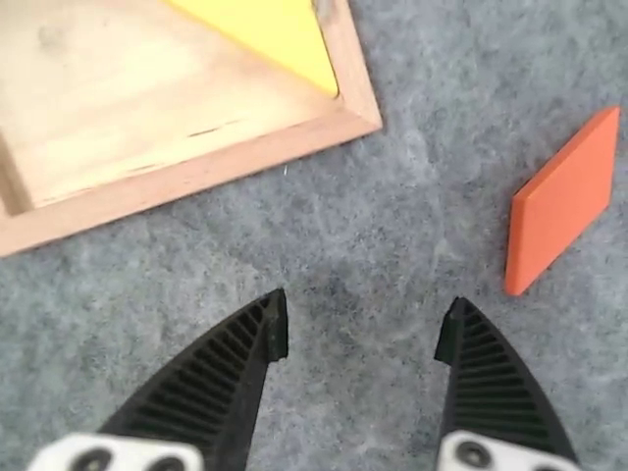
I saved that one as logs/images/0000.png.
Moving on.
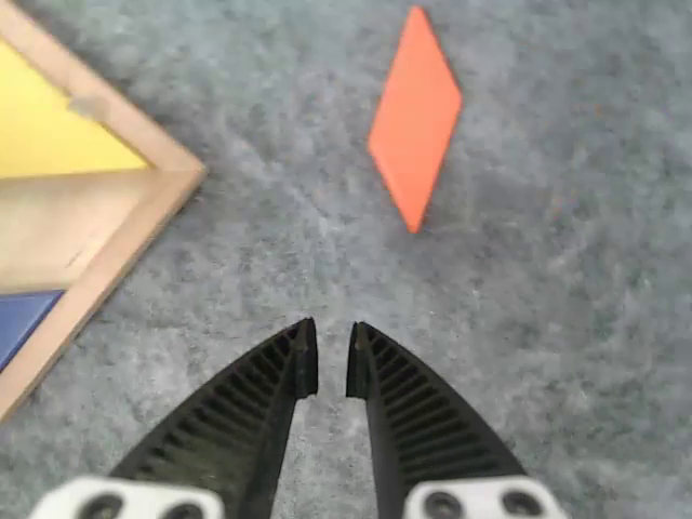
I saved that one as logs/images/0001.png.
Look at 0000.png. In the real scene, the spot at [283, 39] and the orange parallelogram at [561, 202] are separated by 110 mm, point to point.
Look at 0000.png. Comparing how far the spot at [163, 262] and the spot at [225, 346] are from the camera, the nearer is the spot at [225, 346].
